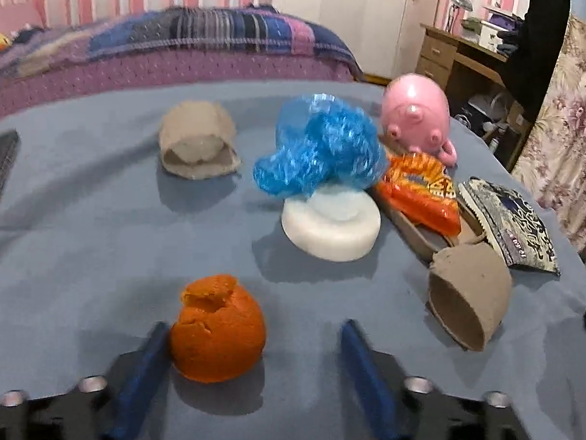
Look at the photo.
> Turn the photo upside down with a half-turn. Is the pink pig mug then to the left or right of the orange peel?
left
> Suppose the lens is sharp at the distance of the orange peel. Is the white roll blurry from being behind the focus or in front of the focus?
behind the focus
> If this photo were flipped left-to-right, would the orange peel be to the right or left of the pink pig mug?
right
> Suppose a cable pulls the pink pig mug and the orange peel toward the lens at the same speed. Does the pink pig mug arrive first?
no
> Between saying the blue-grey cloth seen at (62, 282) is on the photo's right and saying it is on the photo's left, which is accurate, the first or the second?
the second
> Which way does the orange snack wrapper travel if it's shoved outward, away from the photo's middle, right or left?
right
